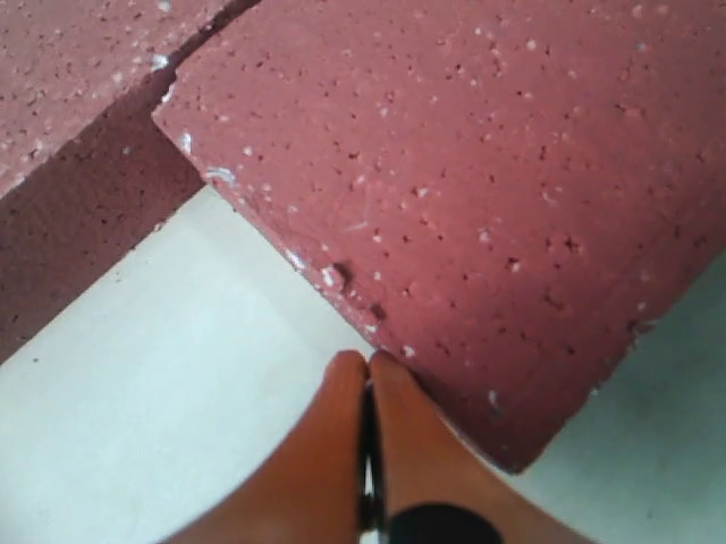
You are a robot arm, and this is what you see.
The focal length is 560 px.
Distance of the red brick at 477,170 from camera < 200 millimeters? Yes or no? Yes.
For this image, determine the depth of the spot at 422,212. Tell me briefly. Maybe 118 millimeters.
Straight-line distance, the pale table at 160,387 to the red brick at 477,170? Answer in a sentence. I get 108 millimeters.
